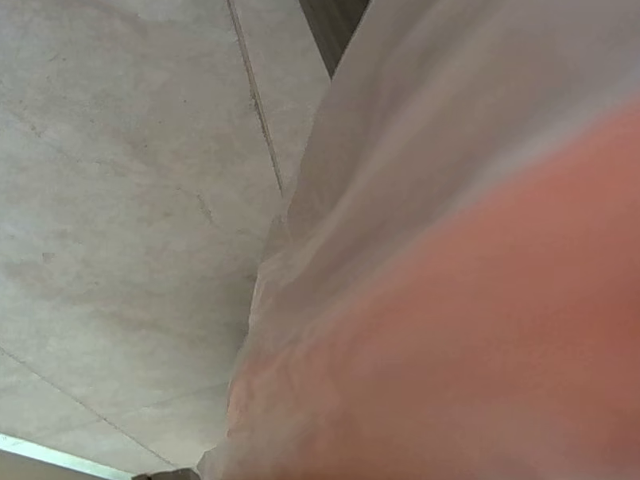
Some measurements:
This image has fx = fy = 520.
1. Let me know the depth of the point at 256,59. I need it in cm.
about 36.3 cm
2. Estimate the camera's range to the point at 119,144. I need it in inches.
about 15.4 in
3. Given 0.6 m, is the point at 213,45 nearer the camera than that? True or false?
true
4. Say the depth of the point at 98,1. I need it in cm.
about 31.3 cm
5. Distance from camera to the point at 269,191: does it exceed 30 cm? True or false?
true
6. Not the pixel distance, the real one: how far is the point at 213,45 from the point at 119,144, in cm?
about 10.5 cm
